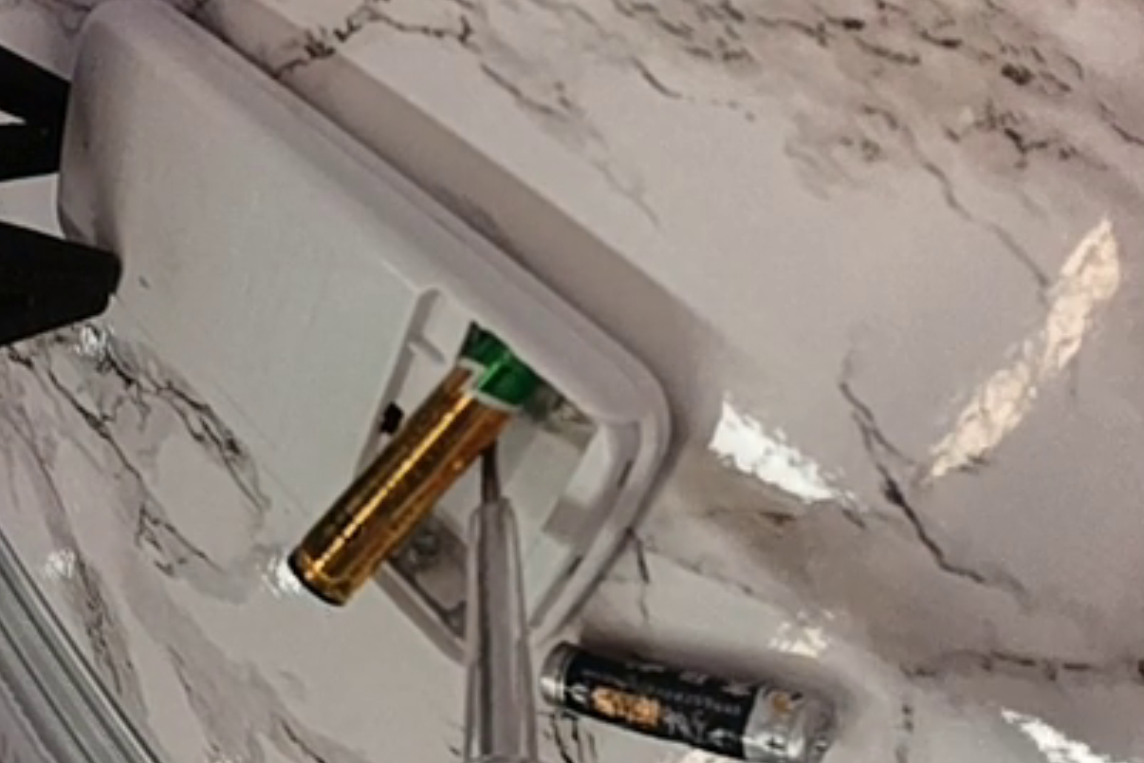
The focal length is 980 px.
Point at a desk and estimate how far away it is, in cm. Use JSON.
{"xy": [957, 103], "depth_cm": 9.2}
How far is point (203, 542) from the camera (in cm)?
20.7
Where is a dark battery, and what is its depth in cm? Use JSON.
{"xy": [687, 704], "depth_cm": 12.4}
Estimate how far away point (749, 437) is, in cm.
11.9
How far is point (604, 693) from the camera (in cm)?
13.1
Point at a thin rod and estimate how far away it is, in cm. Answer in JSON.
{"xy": [496, 673], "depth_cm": 11.2}
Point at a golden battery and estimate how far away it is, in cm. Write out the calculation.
Pixel: (394, 488)
Endpoints: (313, 591), (511, 356)
Apparent size = sqrt((511 - 313)^2 + (591 - 356)^2) = 307 px
True size ≈ 4.2 cm
Distance = focal length * true size / apparent size = 980 * 4.2 / 307 = 13.4 cm
